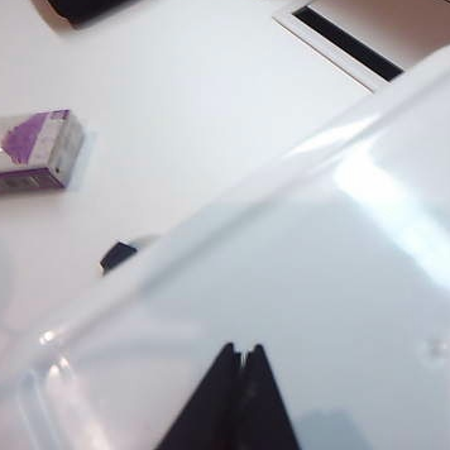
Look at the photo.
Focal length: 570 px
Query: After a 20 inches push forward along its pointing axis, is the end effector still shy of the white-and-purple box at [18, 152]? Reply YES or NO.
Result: NO.
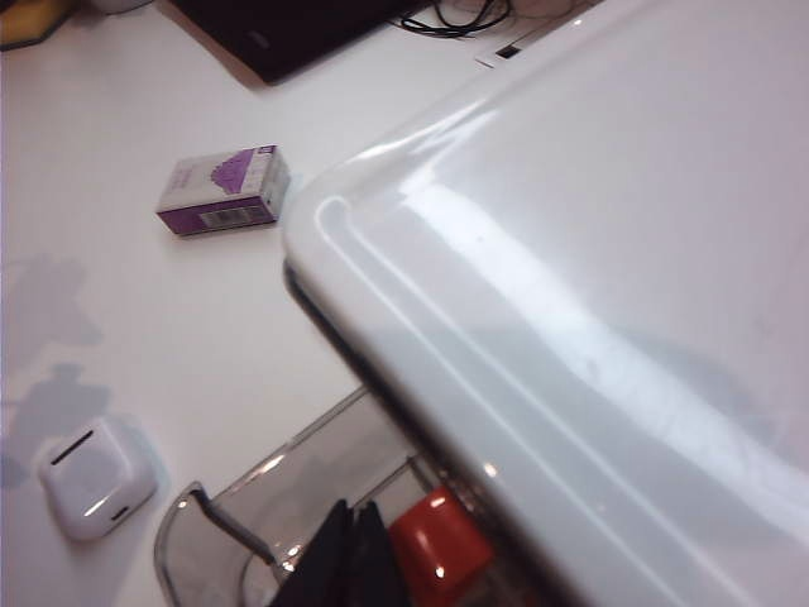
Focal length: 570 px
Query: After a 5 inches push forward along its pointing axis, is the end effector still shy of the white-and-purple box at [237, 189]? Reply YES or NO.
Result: YES.
